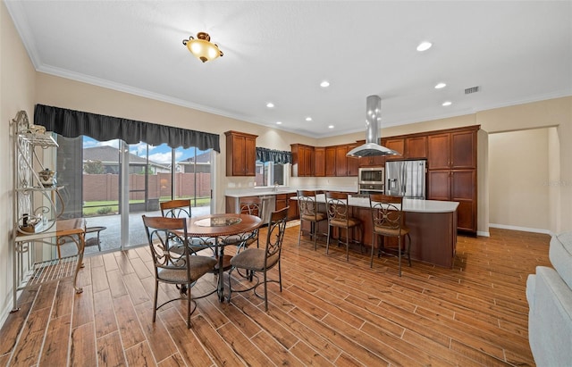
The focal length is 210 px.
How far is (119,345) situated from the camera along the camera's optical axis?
1636 millimetres

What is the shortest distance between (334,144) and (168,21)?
19.3 feet

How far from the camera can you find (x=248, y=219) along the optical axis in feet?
8.59

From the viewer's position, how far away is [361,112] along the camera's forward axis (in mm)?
5043

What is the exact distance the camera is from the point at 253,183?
578 cm

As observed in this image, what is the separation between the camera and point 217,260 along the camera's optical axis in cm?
229

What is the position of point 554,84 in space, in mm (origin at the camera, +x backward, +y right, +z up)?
(-3482, 4383, 1619)

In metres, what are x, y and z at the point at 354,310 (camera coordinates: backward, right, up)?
(-2.07, 0.66, -1.23)

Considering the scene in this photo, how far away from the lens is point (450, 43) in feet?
7.98

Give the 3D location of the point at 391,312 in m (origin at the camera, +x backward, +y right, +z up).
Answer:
(-2.02, 1.00, -1.23)

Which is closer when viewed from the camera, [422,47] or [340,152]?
[422,47]

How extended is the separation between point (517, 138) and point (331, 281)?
20.0 feet

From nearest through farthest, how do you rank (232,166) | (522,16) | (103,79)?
(522,16) < (103,79) < (232,166)

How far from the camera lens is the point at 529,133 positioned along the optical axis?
5.01 m

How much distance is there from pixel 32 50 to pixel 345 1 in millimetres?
3670

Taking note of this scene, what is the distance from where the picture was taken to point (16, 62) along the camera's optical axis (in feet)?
7.31

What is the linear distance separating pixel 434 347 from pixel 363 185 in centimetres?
477

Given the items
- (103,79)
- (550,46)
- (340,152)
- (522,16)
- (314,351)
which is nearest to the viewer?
(314,351)

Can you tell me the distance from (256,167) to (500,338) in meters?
5.18

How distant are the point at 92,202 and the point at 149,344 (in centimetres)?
294

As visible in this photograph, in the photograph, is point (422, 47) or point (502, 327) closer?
point (502, 327)

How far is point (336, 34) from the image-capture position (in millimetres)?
2303

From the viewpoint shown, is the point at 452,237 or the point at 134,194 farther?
the point at 134,194
